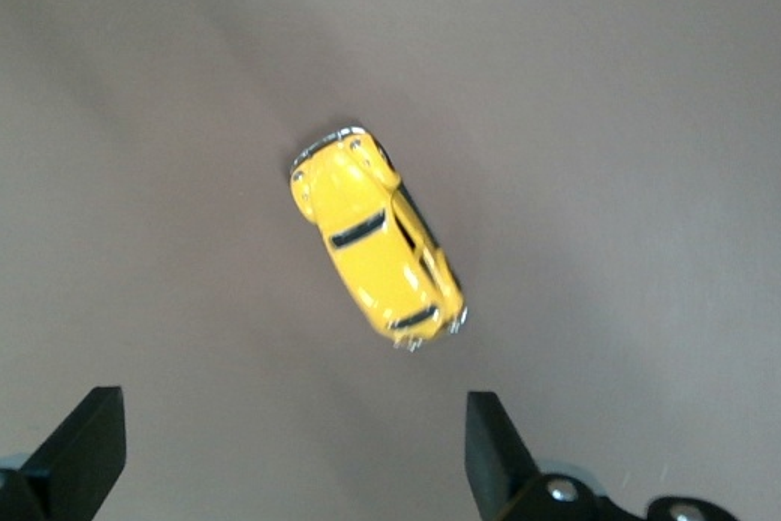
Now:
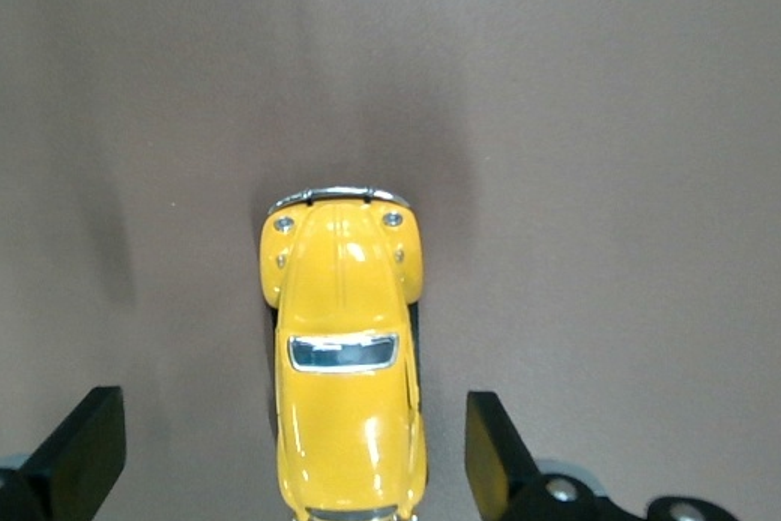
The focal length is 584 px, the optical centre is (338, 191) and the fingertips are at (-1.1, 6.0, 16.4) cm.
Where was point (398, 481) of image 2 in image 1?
[434, 292]
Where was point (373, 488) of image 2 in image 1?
[421, 301]
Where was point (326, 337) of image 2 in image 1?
[346, 227]
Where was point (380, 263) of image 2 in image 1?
[358, 172]
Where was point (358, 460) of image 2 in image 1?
[401, 286]
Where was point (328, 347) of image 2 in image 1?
[348, 232]
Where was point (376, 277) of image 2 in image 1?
[358, 180]
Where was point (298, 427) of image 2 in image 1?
[357, 281]
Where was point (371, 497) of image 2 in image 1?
[422, 305]
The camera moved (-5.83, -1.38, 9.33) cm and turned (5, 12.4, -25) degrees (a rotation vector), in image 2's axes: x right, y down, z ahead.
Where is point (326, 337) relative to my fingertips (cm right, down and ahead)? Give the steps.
Match in image 1: (346, 227)
Lens distortion: small
With the camera's turn undone = (346, 227) rotated by (-5, -12.4, 25) degrees = (194, 251)
Shift in x = 194 - 326 = -132 px
Pixels from centre = 194 - 338 = -144 px
Depth = (focal length × move right - pixels from centre × move ahead) / shift = (584 × (-5.83) - (-144) × 9.33) / (-132) = (-3404.72 - (-1343.52)) / (-132) = -2061.2 / (-132) = 15.6 cm
Right of the camera = (x - centre x) × depth / focal length = (326 - 338) × 15.6 / 584 = -0.3 cm
Down from the camera = (y - centre y) × depth / focal length = (337 - 191) × 15.6 / 584 = 3.9 cm
From the fingertips = (right, down, depth) - fingertips = (-0.3, 3.9, 15.6) - (-1.1, 6.0, 16.4) = (0.8, -2.1, -0.8) cm
Is that point where the fingertips would close? no
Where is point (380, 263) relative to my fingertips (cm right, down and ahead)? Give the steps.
Match in image 1: (358, 172)
Lens distortion: small
With the camera's turn undone = (358, 172) rotated by (-5, -12.4, 25) degrees = (230, 205)
Shift in x = 230 - 380 = -150 px
Pixels from centre = 230 - 338 = -108 px
Depth = (focal length × move right - pixels from centre × move ahead) / shift = (584 × (-5.83) - (-108) × 9.33) / (-150) = (-3404.72 - (-1007.64)) / (-150) = -2397.08 / (-150) = 16.0 cm
Right of the camera = (x - centre x) × depth / focal length = (380 - 338) × 16.0 / 584 = 1.2 cm
Down from the camera = (y - centre y) × depth / focal length = (263 - 191) × 16.0 / 584 = 2.0 cm
From the fingertips = (right, down, depth) - fingertips = (1.2, 2.0, 16.0) - (-1.1, 6.0, 16.4) = (2.3, -4.0, -0.4) cm
Is that point where the fingertips would close? no
